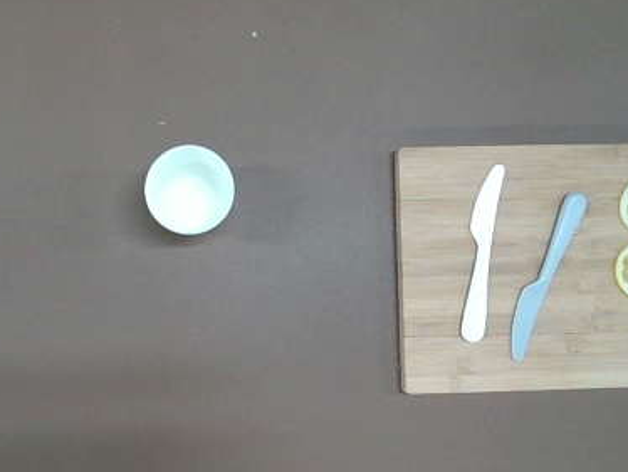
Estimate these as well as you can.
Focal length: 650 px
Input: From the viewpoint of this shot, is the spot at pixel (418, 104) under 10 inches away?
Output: no
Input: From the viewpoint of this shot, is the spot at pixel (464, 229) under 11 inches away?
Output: no
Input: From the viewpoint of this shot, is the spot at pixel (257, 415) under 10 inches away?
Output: no
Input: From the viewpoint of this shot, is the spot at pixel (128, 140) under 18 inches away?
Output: no
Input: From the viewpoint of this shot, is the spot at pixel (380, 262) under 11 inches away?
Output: no
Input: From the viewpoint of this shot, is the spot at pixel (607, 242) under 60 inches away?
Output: yes
